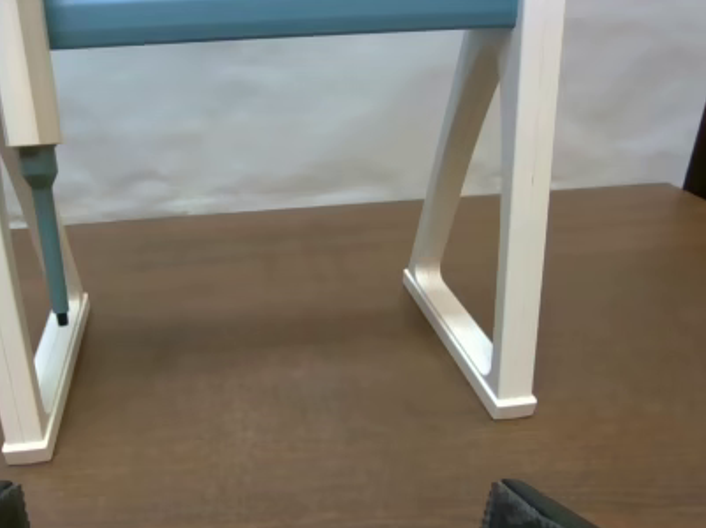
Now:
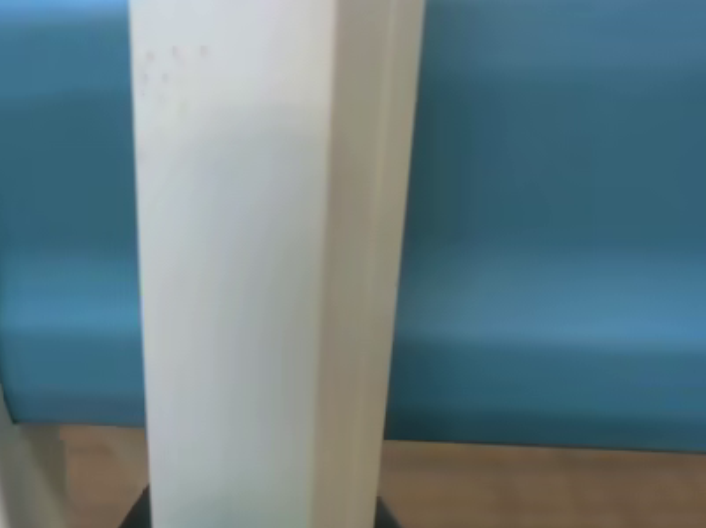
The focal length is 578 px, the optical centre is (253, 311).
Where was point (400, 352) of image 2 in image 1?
out of view
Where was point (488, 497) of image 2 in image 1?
[268, 265]
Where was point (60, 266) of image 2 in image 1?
out of view
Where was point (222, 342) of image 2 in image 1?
out of view
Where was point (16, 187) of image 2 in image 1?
out of view
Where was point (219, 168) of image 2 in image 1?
out of view
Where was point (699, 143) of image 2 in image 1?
out of view
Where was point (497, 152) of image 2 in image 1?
out of view
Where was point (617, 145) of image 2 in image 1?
out of view
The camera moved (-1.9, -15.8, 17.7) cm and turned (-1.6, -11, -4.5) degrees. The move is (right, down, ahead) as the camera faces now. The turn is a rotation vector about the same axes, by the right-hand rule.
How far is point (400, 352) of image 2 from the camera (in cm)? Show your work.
Match in image 1: out of view, so can't triangulate
Depth by eye ~ 7.4 cm
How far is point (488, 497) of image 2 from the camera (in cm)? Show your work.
Match in image 1: (268, 265)
Lens distortion: small
With the camera's turn undone = (268, 265) rotated by (1.6, 11, 4.5) degrees = (385, 253)
Disparity in y = 253 - 497 = -244 px
Pixels from centre = 253 - 311 = -58 px
Depth = (focal length * move down - pixels from centre * move ahead) / disparity = (578 * (-15.8) - (-58) * 17.7) / (-244) = (-9132.4 - (-1026.6)) / (-244) = -8105.8 / (-244) = 33.2 cm
